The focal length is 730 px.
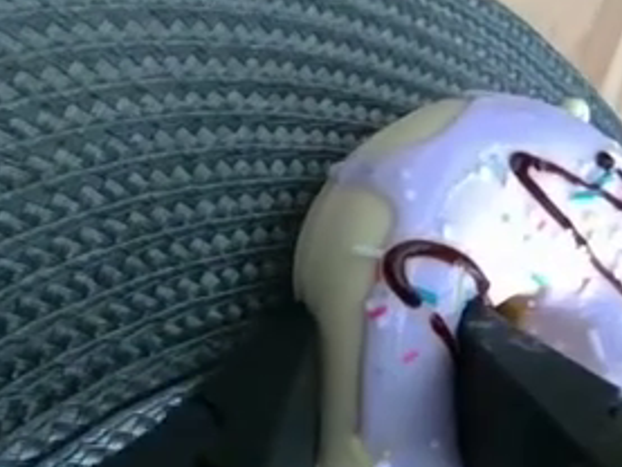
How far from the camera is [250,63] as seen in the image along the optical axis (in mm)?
113

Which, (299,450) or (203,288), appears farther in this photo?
(203,288)

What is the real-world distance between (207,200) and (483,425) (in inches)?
1.92

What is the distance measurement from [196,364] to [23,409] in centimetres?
2.4

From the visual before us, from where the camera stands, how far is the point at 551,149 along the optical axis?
10.4cm

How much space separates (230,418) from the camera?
7.0 cm

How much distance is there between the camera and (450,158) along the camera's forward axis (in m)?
0.100

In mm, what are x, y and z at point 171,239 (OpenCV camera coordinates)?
(-19, 1, 103)

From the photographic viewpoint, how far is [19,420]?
0.088 metres

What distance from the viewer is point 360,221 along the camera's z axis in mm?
99

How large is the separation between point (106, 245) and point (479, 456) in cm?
5.4

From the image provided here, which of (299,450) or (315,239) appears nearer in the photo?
(299,450)

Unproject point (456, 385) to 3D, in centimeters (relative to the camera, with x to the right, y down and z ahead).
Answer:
(1.9, 2.0, 9.7)

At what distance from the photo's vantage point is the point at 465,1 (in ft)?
0.492

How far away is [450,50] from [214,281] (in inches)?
2.81

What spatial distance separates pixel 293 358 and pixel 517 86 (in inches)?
3.86

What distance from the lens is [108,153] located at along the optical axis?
3.84 inches

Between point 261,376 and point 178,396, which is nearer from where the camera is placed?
point 261,376

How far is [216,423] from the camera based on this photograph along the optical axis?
69mm

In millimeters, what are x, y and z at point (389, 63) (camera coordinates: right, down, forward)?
(14, -31, 134)
